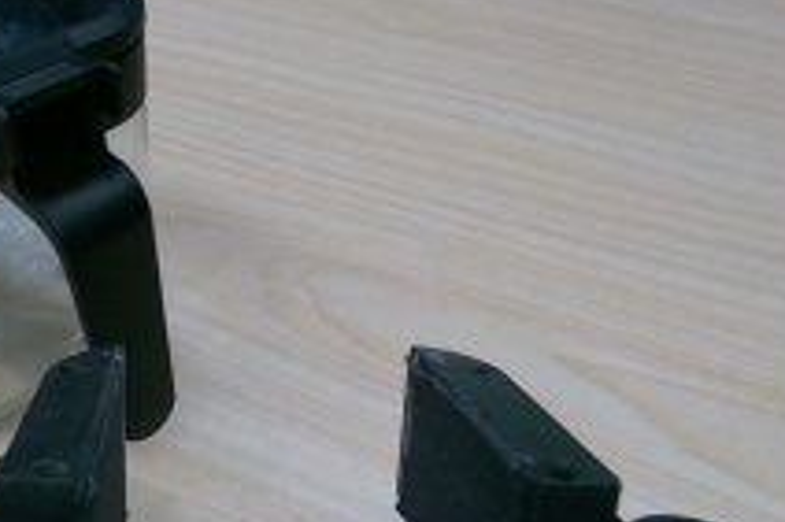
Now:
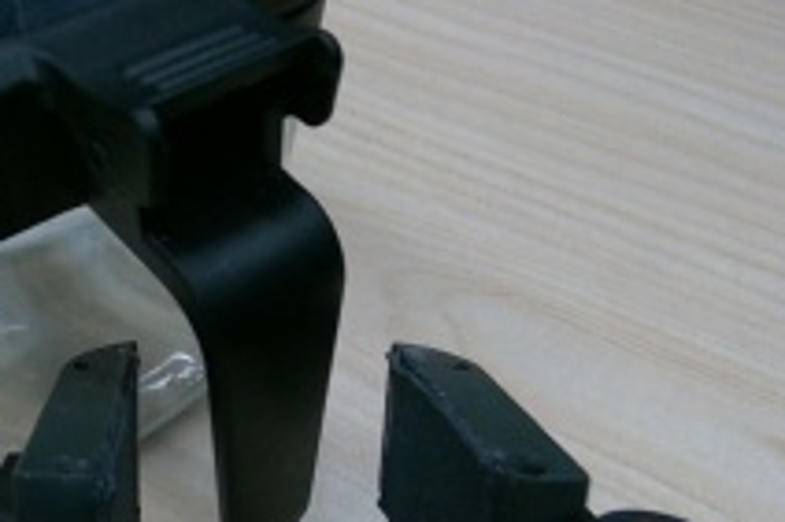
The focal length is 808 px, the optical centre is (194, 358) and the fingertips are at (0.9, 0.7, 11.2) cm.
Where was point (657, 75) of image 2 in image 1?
[490, 103]
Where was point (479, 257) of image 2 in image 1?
[338, 245]
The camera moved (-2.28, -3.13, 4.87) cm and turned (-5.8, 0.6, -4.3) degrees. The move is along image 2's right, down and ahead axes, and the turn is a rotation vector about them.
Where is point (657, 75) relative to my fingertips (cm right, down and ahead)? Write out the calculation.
Same point in image 1: (490, 103)
Lens distortion: small
With the camera's turn undone = (490, 103) rotated by (5.8, -0.6, 4.3) degrees = (513, 35)
Parallax in x = 513 − 657 = -144 px
Pixels from centre = 513 − 194 = 319 px
Depth = (focal length × move right − pixels from centre × move ahead) / parallax = (808 × (-2.28) − 319 × 4.87) / (-144) = (-1842.24 − 1553.53) / (-144) = -3395.77 / (-144) = 23.6 cm
Right of the camera ≈ 13.7 cm
Down from the camera ≈ -8.3 cm
From the fingertips = (right, down, depth) − fingertips = (13.7, -8.3, 23.6) − (0.9, 0.7, 11.2) = (12.8, -9.0, 12.4) cm
Between the fingers? no
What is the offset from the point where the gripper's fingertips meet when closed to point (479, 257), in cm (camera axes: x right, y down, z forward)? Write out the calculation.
Same point in image 1: (338, 245)
Lens distortion: small
With the camera's turn undone = (338, 245) rotated by (5.8, -0.6, 4.3) degrees = (343, 172)
Parallax in x = 343 − 479 = -136 px
Pixels from centre = 343 − 194 = 149 px
Depth = (focal length × move right − pixels from centre × move ahead) / parallax = (808 × (-2.28) − 149 × 4.87) / (-136) = (-1842.24 − 725.63) / (-136) = -2567.87 / (-136) = 18.9 cm
Right of the camera = (x − centre x) × depth / focal length = (479 − 194) × 18.9 / 808 = 6.7 cm
Down from the camera = (y − centre y) × depth / focal length = (257 − 358) × 18.9 / 808 = -2.4 cm
From the fingertips = (right, down, depth) − fingertips = (6.7, -2.4, 18.9) − (0.9, 0.7, 11.2) = (5.8, -3.1, 7.7) cm
Between the fingers? no
